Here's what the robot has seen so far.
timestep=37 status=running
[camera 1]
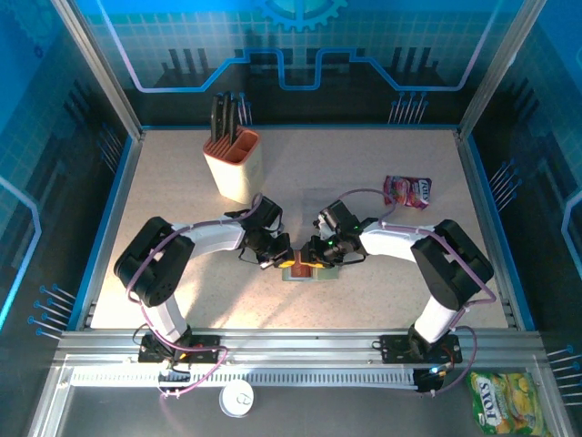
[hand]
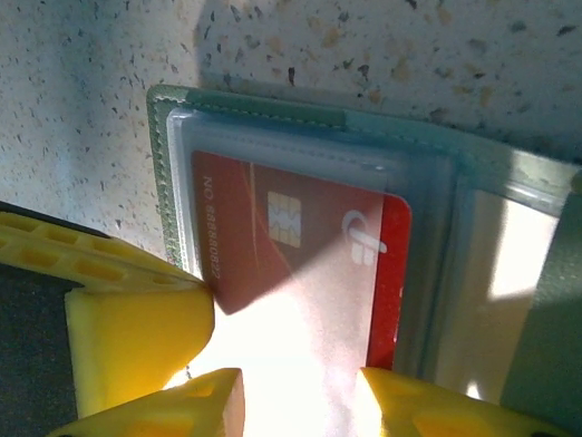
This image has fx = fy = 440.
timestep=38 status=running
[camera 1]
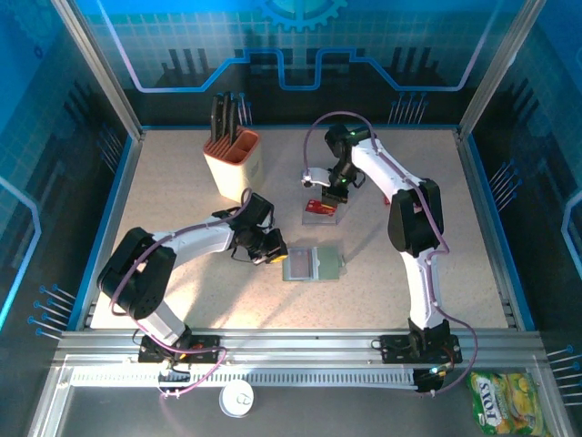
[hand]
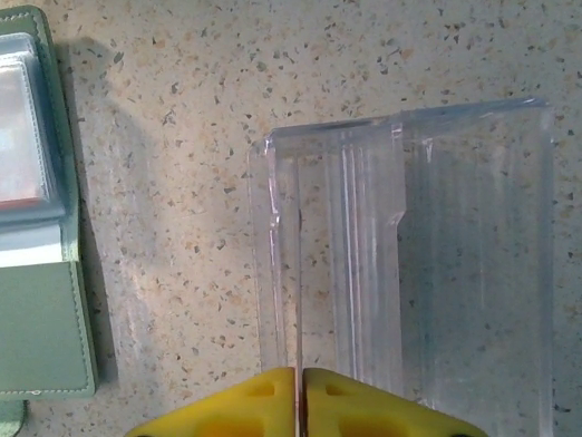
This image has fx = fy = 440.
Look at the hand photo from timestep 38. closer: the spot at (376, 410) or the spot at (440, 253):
spot at (376, 410)
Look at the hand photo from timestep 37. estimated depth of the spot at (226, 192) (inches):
3.8
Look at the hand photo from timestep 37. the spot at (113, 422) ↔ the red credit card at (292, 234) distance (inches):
1.8
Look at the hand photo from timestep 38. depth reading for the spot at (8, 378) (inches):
7.3
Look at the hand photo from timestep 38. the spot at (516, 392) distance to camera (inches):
6.2
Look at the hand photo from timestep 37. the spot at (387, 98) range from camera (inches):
3.2
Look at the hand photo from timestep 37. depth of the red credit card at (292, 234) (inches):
3.5
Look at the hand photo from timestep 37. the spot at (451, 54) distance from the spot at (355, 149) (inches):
0.9
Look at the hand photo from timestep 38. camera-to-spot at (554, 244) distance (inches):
6.0
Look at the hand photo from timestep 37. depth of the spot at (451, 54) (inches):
2.8
